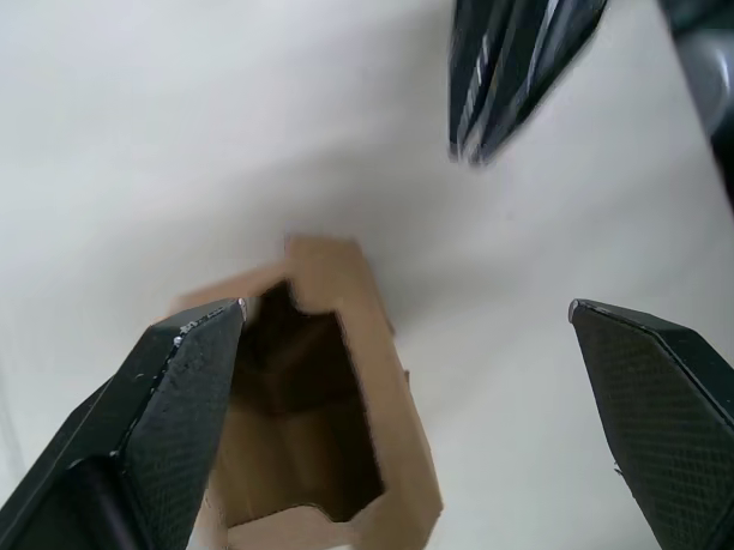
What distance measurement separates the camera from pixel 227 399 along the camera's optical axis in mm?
91

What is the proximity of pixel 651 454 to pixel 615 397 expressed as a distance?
13 mm

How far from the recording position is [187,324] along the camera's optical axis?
0.077 metres

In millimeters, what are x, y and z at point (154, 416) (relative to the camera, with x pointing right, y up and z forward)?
(-28, -19, 61)

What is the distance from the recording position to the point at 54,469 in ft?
0.184

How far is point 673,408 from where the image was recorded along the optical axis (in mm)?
67

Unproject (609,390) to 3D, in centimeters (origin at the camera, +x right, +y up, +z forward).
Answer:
(4.5, -2.1, 8.7)

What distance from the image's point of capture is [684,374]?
0.066 meters

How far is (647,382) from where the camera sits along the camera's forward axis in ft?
0.244

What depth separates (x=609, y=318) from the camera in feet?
0.287

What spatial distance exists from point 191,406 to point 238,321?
0.094 ft

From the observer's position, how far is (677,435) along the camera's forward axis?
66mm

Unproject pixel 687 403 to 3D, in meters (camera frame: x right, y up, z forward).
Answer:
(0.044, -0.018, 0.065)

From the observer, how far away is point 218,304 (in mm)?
92
